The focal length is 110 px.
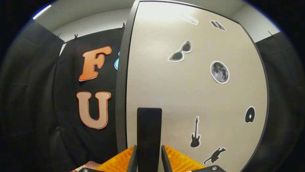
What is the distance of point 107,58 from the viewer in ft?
2.420

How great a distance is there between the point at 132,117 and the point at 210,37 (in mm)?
229

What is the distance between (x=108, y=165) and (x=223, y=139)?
19.8 centimetres

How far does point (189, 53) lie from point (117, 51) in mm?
711

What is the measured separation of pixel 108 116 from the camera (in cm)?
62.6

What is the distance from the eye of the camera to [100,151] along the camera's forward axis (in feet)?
1.941

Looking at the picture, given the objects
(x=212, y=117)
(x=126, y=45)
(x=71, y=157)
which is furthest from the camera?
(x=71, y=157)

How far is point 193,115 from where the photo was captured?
6.09 inches

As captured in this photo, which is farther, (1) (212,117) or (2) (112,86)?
(2) (112,86)

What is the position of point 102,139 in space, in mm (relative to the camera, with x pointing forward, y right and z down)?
(603, -354, 419)

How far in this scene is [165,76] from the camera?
16.8cm

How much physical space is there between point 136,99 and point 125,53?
0.308ft

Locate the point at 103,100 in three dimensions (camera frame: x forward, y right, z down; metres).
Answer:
(0.649, -0.323, 0.100)

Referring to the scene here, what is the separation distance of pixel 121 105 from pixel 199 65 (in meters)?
0.151

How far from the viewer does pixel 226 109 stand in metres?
0.157

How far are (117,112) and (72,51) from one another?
103.5 centimetres

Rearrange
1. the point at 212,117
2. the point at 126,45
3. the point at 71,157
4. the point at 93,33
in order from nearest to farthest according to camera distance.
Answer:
the point at 212,117
the point at 126,45
the point at 71,157
the point at 93,33

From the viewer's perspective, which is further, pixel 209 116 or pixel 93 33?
pixel 93 33

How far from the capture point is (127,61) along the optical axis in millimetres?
173

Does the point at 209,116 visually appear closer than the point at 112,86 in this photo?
Yes

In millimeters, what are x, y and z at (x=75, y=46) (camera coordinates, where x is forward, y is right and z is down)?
(786, -749, -493)

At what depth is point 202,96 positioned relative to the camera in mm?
160

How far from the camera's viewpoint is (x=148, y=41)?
0.569ft
